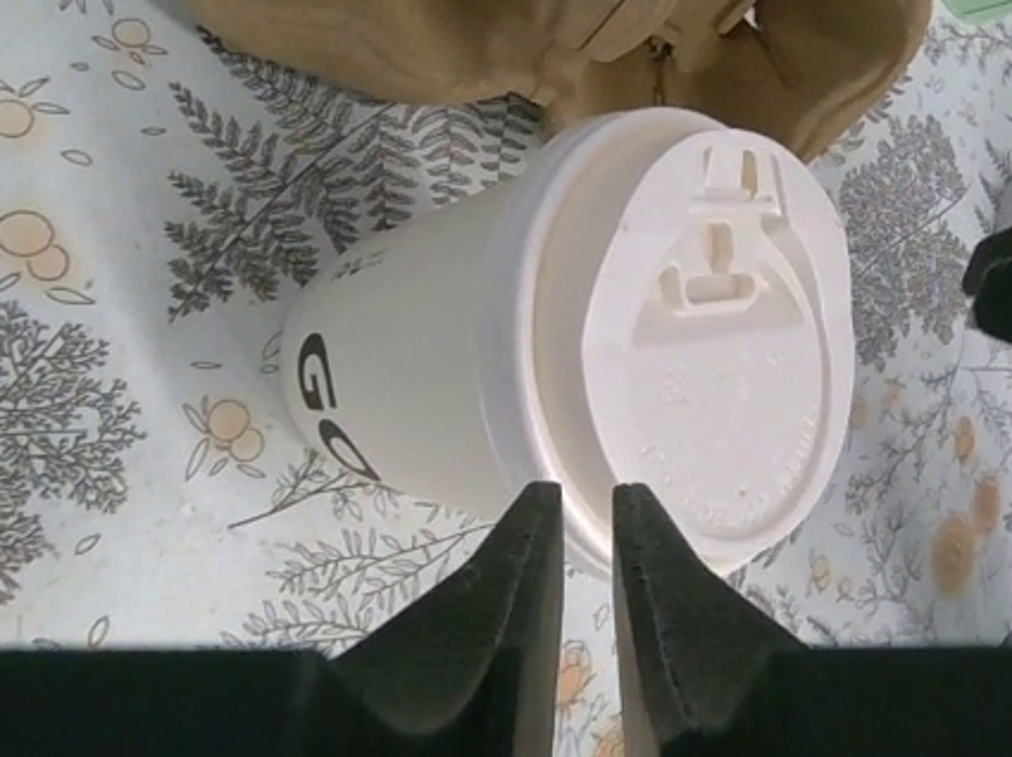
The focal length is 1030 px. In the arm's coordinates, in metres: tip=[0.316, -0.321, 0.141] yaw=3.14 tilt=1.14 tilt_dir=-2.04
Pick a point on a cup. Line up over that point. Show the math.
Cup: pixel (582, 336)
Spot straight below the gripper: (213, 470)
Gap right in the image ~ 0.008 m
Gap up in the image ~ 0.023 m
Image right, in the arm's axes = (cos(yaw), sin(yaw)) = (cos(3.14), sin(3.14)) = (-1.000, 0.002)
Image up, in the arm's axes = (-sin(yaw), cos(yaw)) = (-0.002, -1.000)
Move = gap right * image right + gap up * image up = 0.008 * (-1.000, 0.002) + 0.023 * (-0.002, -1.000) = (-0.008, -0.023) m
New position = tip + move = (0.316, -0.321) + (-0.008, -0.023) = (0.308, -0.344) m
Distance to move = sqrt((-0.008)**2 + (-0.023)**2) = 0.024 m
Lined up before the move (within 0.02 m)? 0.024 >= 0.02, so no
